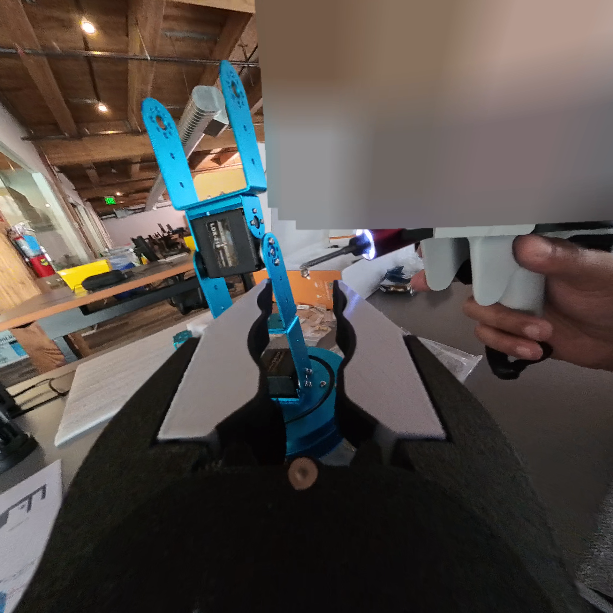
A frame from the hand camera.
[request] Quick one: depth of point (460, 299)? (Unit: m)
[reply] 0.458 metres
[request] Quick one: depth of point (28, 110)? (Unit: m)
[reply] 4.546 metres
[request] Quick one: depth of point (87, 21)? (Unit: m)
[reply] 2.832 metres
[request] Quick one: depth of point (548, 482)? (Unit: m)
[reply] 0.185 metres
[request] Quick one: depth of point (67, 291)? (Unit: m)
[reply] 1.327 metres
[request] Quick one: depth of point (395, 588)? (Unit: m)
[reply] 0.038 metres
